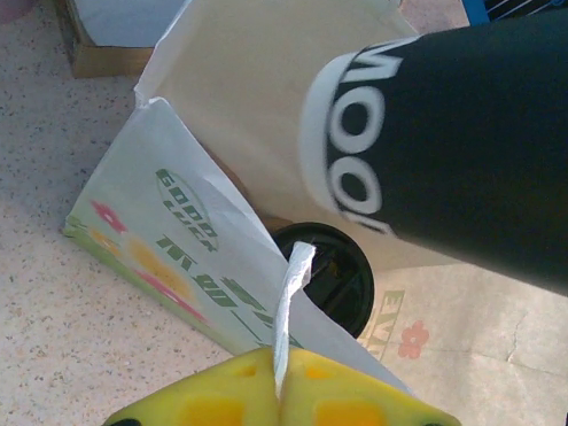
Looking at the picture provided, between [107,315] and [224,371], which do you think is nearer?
[224,371]

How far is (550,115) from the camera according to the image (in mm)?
94

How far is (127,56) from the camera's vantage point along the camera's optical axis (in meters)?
0.352

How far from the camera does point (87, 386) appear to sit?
13.11 inches

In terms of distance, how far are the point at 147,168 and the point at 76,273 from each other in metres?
0.228

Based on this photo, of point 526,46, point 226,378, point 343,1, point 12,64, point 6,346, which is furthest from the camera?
point 12,64

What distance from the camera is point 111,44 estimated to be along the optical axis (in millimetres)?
357

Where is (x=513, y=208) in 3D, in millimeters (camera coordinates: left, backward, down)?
(-53, -104, -1)

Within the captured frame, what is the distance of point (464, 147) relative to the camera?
0.359 feet

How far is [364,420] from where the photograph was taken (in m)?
0.072

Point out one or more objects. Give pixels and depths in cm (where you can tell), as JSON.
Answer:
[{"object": "cup", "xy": [481, 141], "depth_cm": 10.6}, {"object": "open white paper bag", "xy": [251, 84]}]

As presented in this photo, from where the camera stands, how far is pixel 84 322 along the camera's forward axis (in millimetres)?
339

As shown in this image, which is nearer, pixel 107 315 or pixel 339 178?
pixel 339 178

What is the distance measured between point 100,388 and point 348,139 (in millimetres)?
300

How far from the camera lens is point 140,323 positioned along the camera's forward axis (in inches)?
14.15

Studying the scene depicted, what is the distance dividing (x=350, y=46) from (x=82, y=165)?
0.819ft

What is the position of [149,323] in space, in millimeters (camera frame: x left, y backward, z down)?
(110, -363, 90)
